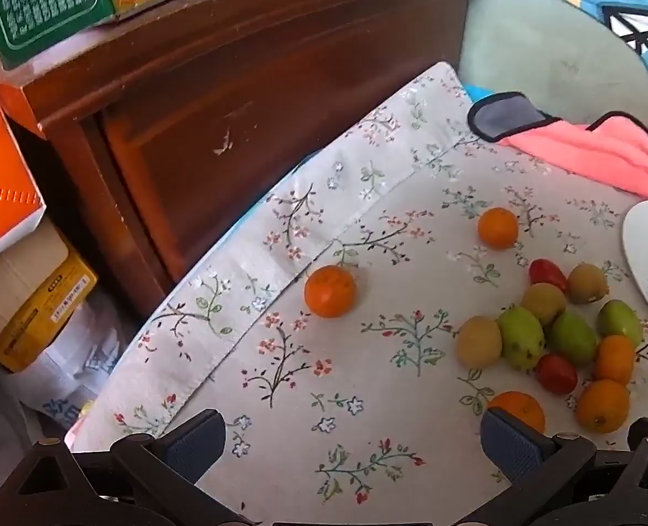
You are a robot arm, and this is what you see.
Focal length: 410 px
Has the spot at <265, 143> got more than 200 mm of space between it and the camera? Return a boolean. True
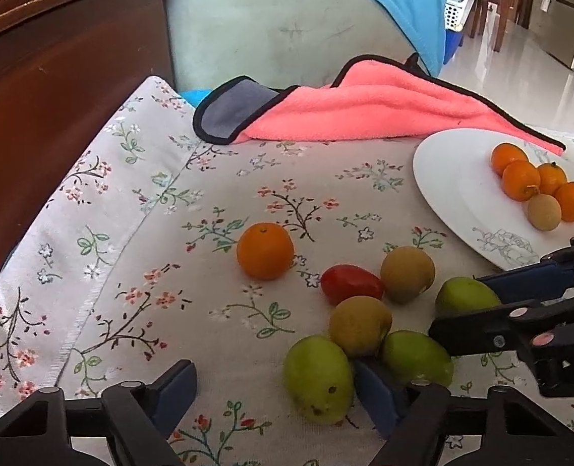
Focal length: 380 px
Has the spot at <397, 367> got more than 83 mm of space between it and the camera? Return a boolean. True
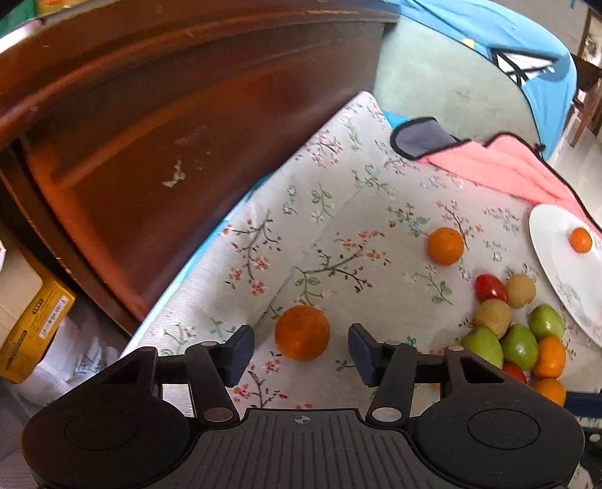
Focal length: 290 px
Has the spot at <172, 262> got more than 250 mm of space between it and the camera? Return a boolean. False
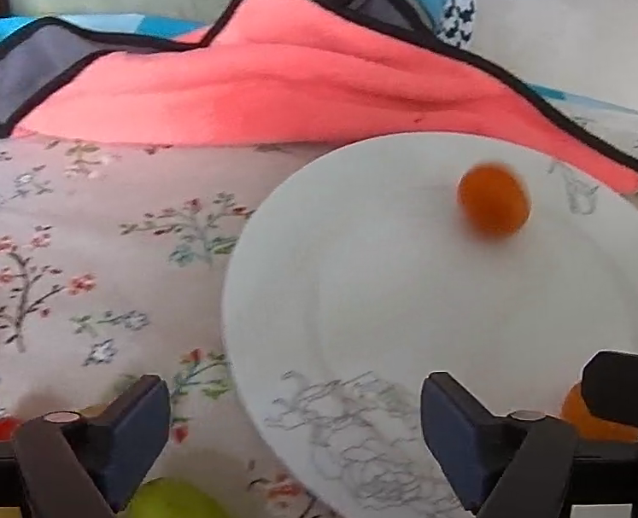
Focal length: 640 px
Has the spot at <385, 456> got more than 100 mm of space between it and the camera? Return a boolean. True
